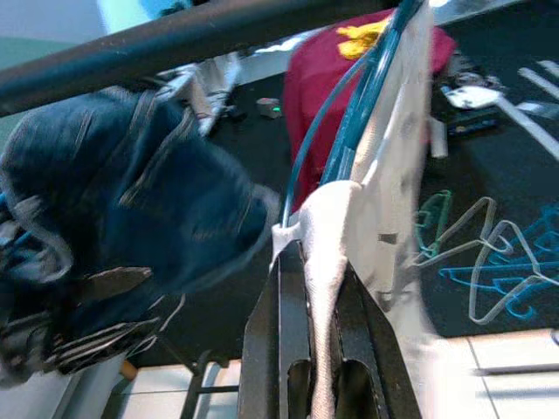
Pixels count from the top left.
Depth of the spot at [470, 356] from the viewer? 83.7 cm
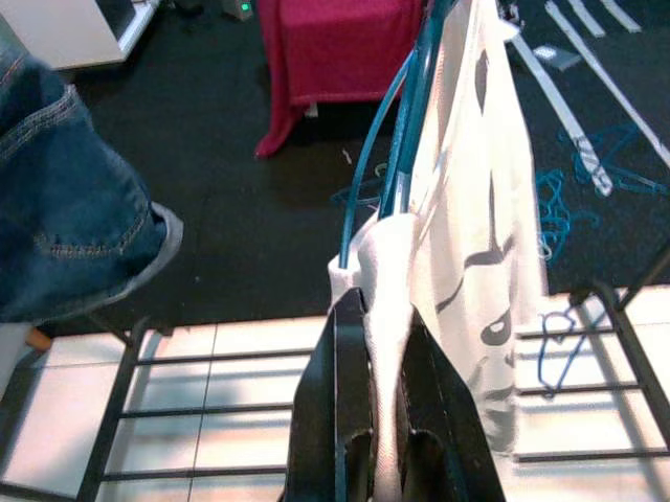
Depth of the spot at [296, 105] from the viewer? 120.3 cm
